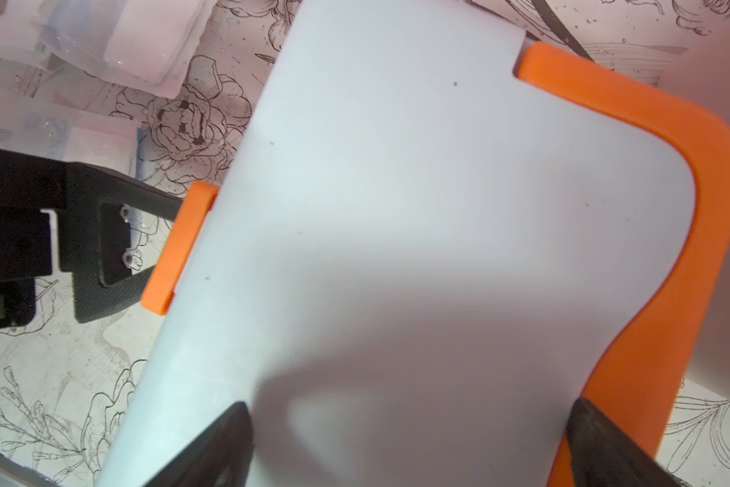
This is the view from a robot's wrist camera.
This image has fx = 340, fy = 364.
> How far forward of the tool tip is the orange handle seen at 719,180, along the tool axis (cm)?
3.7 cm along the approach axis.
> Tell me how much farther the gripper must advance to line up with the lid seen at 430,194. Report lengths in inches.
The lid seen at 430,194: 1.3 in.
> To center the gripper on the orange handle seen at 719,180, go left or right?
Right!
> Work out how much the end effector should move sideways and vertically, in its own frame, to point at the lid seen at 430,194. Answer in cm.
Move 0.6 cm right and 5.1 cm up.
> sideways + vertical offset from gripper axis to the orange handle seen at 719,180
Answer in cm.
Move 9.5 cm right and 5.4 cm up.
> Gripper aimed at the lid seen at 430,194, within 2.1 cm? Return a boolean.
False
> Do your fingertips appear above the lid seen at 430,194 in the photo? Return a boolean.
False.
